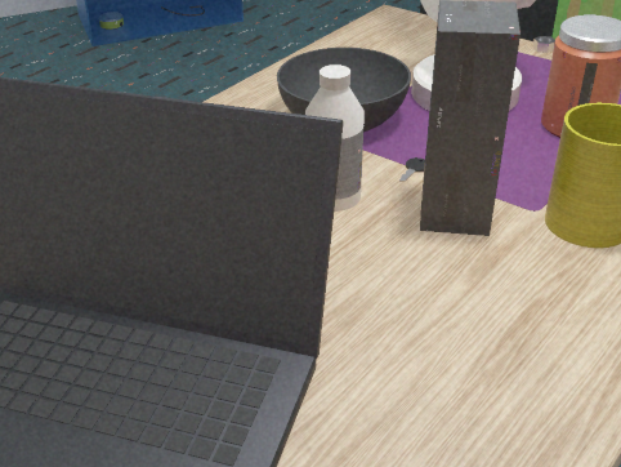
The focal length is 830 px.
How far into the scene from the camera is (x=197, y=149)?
0.657 metres

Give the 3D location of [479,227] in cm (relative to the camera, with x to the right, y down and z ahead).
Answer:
(16.6, -0.6, 82.5)

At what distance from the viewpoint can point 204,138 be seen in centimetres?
65.3

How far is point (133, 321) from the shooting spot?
2.332ft

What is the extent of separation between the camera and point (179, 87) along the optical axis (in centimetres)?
250.7

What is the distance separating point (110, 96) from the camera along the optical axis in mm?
666

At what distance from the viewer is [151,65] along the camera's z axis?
103.87 inches

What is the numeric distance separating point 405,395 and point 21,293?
355 millimetres

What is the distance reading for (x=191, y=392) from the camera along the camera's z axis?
644mm

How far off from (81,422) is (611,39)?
67.0cm

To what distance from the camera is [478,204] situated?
809 millimetres

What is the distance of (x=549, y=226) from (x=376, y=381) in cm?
27.8

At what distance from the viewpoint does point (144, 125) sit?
0.664 metres

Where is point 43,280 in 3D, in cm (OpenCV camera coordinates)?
(-23.9, 4.2, 72.8)

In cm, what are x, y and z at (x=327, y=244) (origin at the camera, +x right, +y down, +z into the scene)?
(1.3, 0.9, 64.8)

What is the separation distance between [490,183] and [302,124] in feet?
0.800
